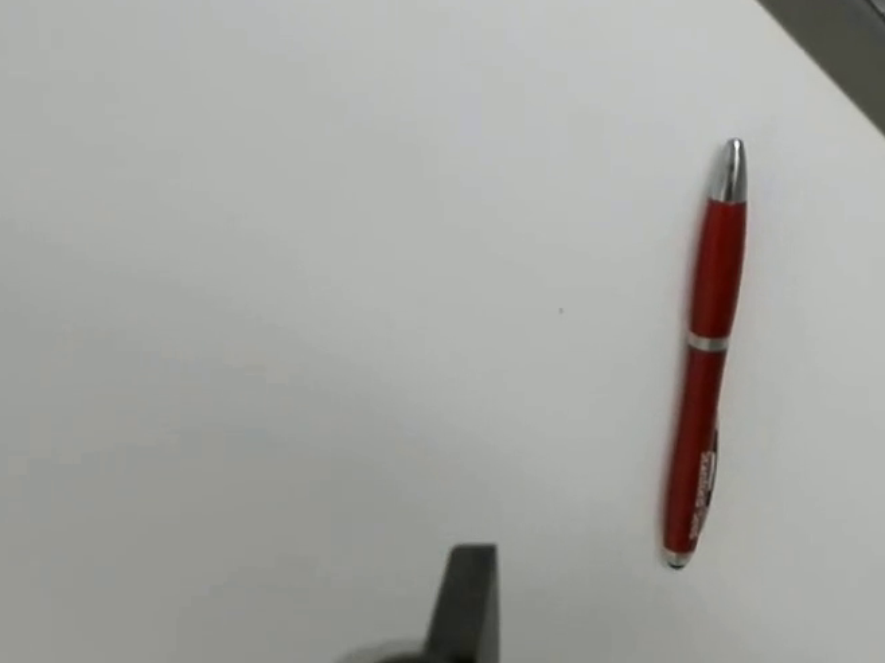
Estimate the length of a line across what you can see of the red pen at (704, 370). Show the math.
Real size ≈ 13.2 cm
Edge pixels: (679, 567), (735, 140)
Size in pixels = √((735 − 679)² + (567 − 140)²) = 431 px
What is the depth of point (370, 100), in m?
0.239
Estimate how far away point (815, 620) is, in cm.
35.5
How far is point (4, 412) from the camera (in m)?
0.261
